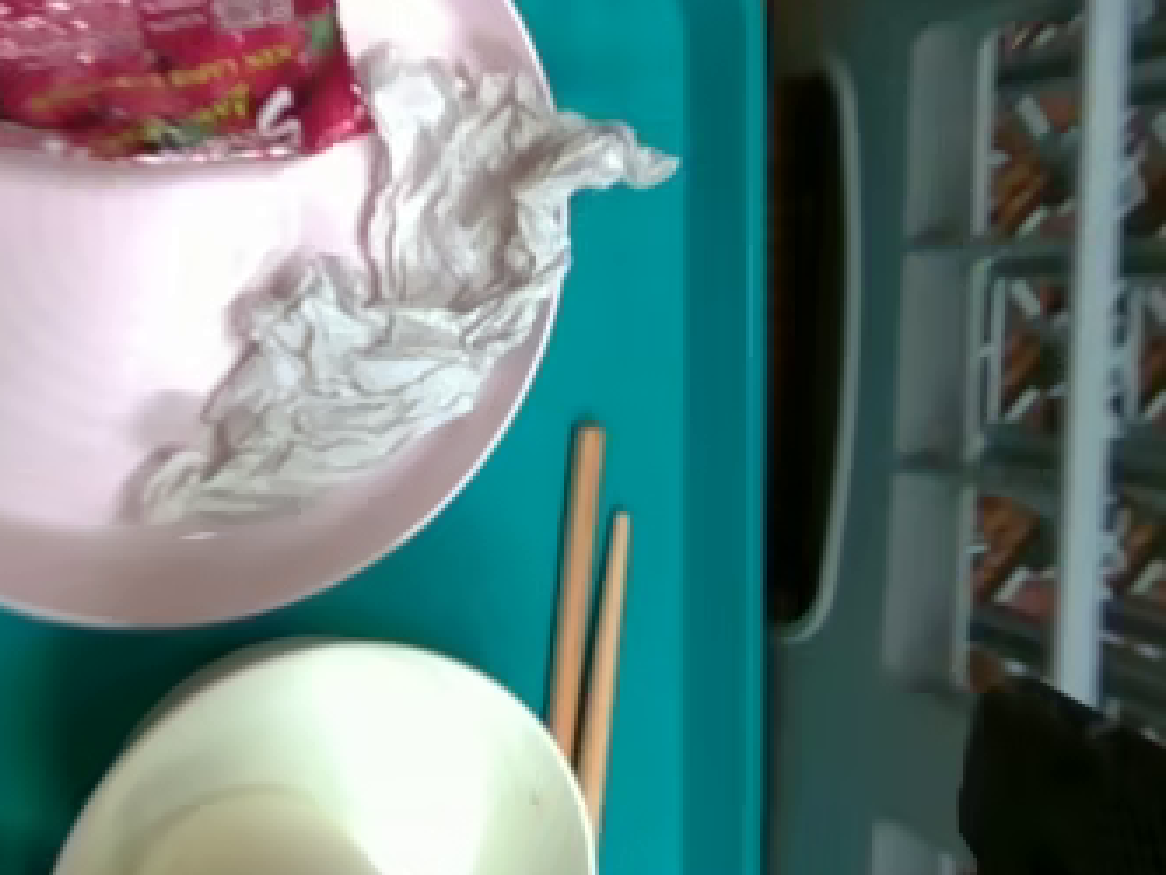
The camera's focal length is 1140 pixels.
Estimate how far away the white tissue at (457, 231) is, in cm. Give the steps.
True size ≈ 11.1 cm
Endpoints: (320, 493), (535, 84)
Apparent size = √((535 - 320)² + (493 - 84)²) = 462 px
Depth = focal length · true size / apparent size = 1140 · 11.1 / 462 = 27.4 cm
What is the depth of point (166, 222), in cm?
26.3
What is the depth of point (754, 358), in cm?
30.2
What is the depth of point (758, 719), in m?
0.307
